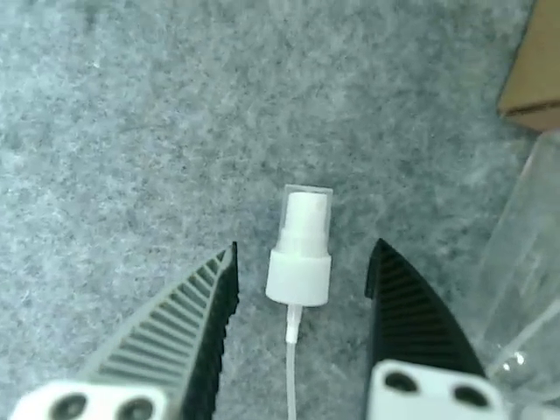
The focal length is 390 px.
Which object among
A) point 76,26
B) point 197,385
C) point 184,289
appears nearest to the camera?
point 197,385

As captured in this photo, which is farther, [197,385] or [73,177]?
[73,177]

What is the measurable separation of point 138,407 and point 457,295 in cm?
13.3

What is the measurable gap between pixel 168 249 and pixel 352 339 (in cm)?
8.2

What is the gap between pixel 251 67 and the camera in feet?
0.494

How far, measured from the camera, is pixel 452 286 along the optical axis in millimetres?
161

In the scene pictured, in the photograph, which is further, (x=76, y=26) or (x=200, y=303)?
(x=76, y=26)

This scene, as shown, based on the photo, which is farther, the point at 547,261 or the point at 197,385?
the point at 547,261

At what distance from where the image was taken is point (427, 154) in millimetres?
156

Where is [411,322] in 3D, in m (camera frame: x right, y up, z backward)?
(0.033, -0.027, -0.099)

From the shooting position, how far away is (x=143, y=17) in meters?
0.147

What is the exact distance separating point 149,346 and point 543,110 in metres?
0.142

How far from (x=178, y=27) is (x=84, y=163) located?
2.44 inches

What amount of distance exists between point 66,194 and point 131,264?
3.6 cm

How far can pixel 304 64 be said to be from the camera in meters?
0.151

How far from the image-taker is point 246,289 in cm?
15.7

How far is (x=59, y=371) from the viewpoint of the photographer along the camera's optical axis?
15.4 cm

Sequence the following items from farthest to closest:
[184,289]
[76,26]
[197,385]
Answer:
[76,26], [184,289], [197,385]

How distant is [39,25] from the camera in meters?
0.145

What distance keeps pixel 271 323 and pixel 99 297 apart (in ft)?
0.223

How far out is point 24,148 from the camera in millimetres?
148

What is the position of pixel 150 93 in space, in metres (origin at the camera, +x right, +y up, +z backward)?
(-0.049, 0.046, -0.149)

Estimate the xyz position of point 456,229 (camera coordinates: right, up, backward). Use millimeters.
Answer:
(71, -6, -159)
